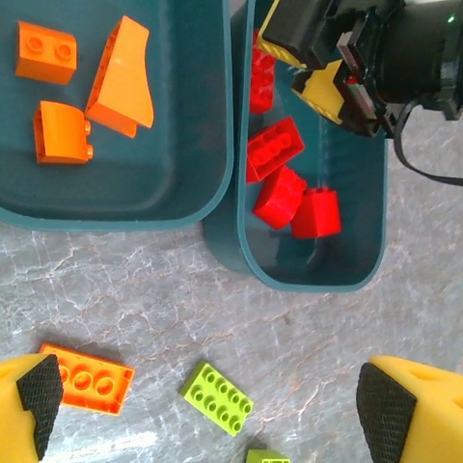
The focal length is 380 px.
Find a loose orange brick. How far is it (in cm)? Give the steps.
Position in the image: (86, 378)
Opposite edges: (74, 406), (89, 355)
Size in the image = sqrt((89 - 74)^2 + (406 - 355)^2) = 53 px
Real size ≈ 3.3 cm
Distance = focal length * real size / size in the image = 380 * 3.3 / 53 = 23.7 cm
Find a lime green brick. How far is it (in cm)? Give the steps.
Position in the image: (218, 397)
Opposite edges: (205, 415), (231, 382)
Size in the image = sqrt((231 - 205)^2 + (415 - 382)^2) = 42 px
Real size ≈ 3.2 cm
Distance = focal length * real size / size in the image = 380 * 3.2 / 42 = 29.0 cm
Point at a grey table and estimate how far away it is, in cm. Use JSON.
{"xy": [45, 289], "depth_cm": 24.6}
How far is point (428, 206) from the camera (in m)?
0.503
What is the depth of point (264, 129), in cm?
34.2
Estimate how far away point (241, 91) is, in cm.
25.7
